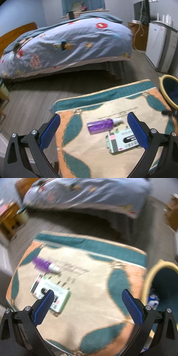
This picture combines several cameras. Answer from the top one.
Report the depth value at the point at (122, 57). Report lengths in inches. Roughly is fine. approx. 18 in
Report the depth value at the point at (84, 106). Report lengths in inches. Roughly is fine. approx. 14 in
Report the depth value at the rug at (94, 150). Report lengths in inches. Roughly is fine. approx. 9 in
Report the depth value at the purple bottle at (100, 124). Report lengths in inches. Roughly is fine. approx. 10 in
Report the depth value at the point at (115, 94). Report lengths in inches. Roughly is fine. approx. 15 in
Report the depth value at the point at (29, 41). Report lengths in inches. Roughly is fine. approx. 27 in
